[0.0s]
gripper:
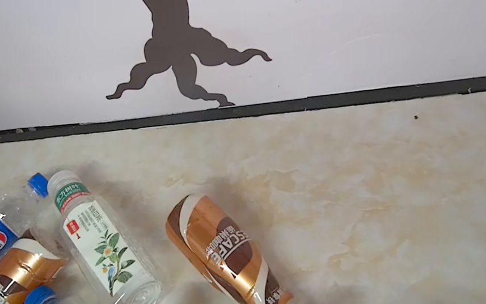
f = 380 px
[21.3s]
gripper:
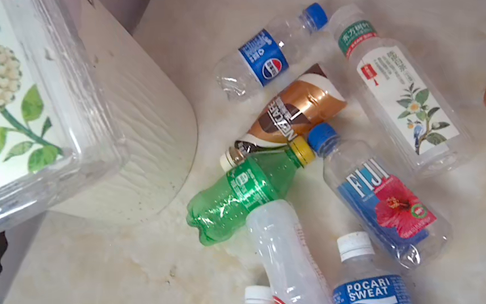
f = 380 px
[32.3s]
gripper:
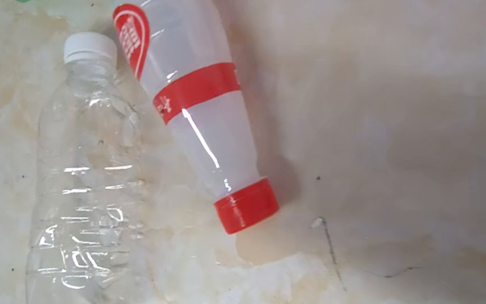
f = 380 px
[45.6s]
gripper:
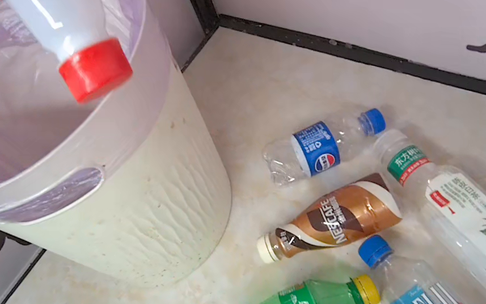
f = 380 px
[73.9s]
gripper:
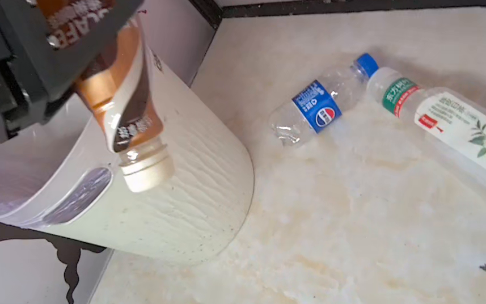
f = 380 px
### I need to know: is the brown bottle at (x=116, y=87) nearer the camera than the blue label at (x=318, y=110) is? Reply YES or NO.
YES

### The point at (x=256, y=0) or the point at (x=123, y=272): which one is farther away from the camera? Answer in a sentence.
Checking the point at (x=256, y=0) against the point at (x=123, y=272), the farther from the camera turns out to be the point at (x=256, y=0).

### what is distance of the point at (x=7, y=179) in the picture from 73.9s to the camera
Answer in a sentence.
Judging by eye, the point at (x=7, y=179) in the picture from 73.9s is 457 mm from the camera.

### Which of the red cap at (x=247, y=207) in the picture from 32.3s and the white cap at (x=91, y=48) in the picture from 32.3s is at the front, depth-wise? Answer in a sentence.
Of the red cap at (x=247, y=207) in the picture from 32.3s and the white cap at (x=91, y=48) in the picture from 32.3s, the shallower in depth is the red cap.

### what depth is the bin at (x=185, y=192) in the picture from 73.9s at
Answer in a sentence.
The bin at (x=185, y=192) in the picture from 73.9s appears at a camera distance of 453 mm.

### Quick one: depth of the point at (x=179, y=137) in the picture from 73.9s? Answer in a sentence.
The range from the camera to the point at (x=179, y=137) in the picture from 73.9s is 432 mm.

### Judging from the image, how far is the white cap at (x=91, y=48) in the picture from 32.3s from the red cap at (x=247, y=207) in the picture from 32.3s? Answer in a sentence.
distance from the white cap at (x=91, y=48) in the picture from 32.3s to the red cap at (x=247, y=207) in the picture from 32.3s is roughly 130 mm

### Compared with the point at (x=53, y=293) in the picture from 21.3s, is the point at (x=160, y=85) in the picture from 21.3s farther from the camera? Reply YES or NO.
NO

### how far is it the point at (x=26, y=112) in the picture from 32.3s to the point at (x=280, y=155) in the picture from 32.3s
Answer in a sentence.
The distance separating the point at (x=26, y=112) in the picture from 32.3s and the point at (x=280, y=155) in the picture from 32.3s is roughly 187 mm.

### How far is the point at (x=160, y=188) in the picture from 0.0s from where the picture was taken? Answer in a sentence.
The estimated depth of the point at (x=160, y=188) in the picture from 0.0s from the camera is 483 mm.

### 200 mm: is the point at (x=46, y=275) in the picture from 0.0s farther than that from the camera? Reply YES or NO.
YES

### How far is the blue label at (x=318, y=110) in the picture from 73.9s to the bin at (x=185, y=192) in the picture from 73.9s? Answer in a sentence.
The real-world distance between the blue label at (x=318, y=110) in the picture from 73.9s and the bin at (x=185, y=192) in the picture from 73.9s is approximately 204 mm.

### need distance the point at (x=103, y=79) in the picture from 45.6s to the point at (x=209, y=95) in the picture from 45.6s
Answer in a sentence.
Taking depth into account, the point at (x=103, y=79) in the picture from 45.6s and the point at (x=209, y=95) in the picture from 45.6s are 500 mm apart.

